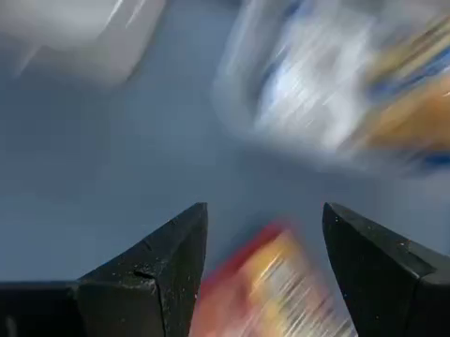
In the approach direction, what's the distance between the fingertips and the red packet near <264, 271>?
About 8.5 centimetres
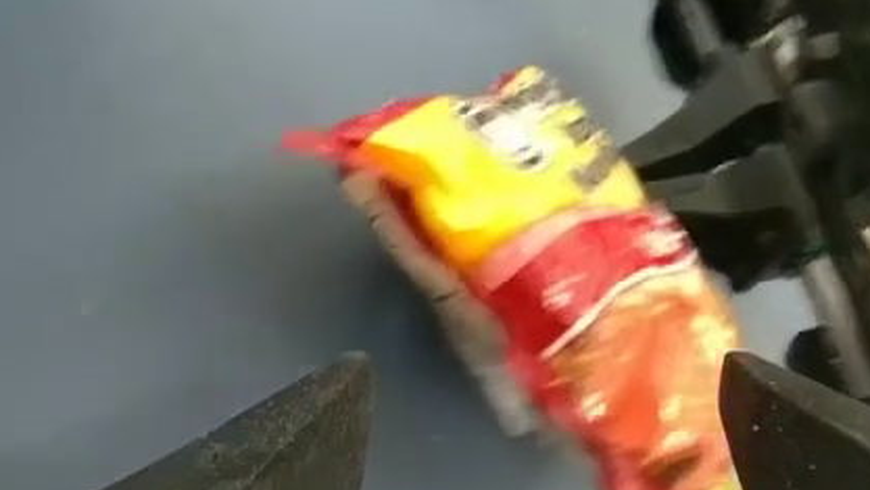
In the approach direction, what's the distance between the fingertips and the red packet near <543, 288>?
About 2.0 centimetres
